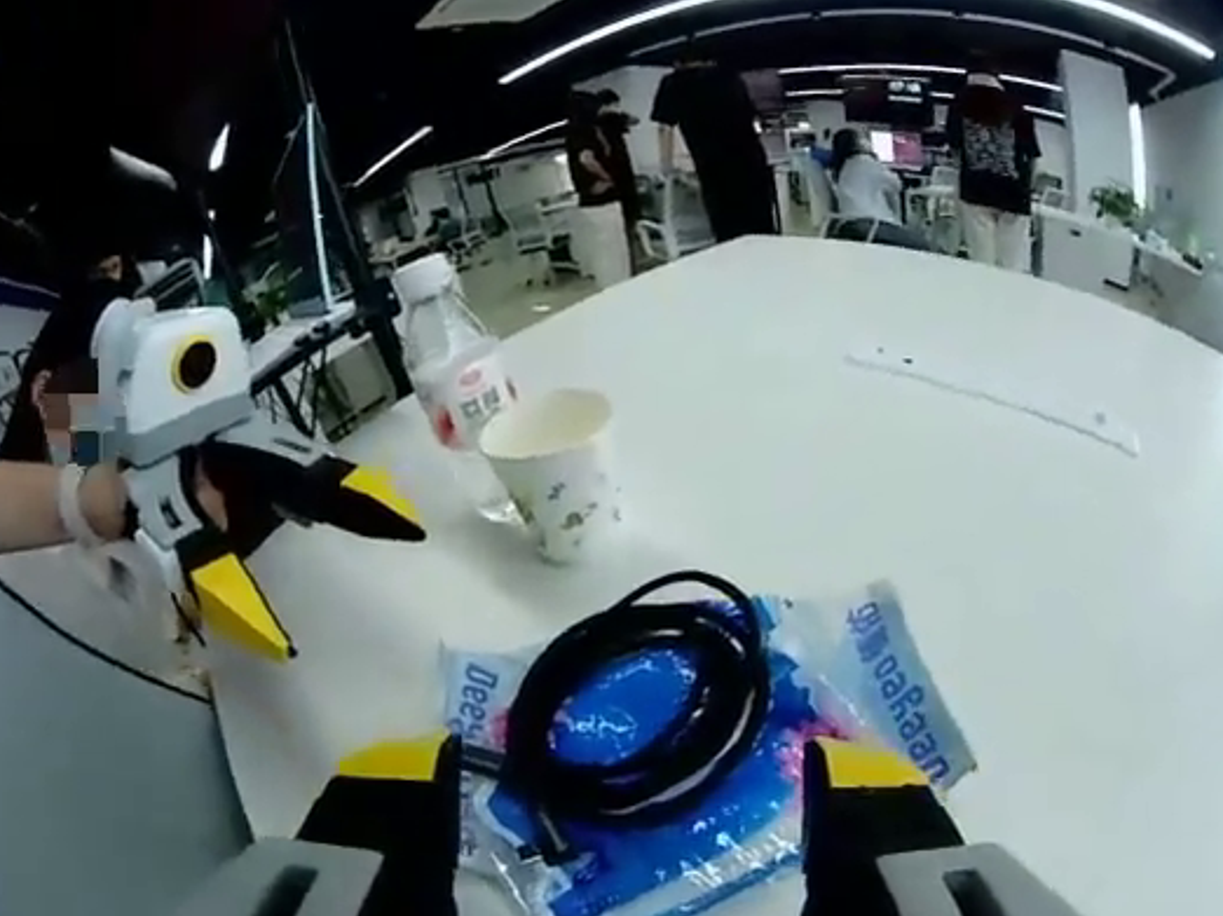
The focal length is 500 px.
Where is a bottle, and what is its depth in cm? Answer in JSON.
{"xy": [453, 364], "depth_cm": 25.8}
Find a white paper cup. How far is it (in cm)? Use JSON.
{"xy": [547, 469], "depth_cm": 23.3}
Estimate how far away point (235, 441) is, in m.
0.190
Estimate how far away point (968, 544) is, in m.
0.229
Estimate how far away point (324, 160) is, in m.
0.415
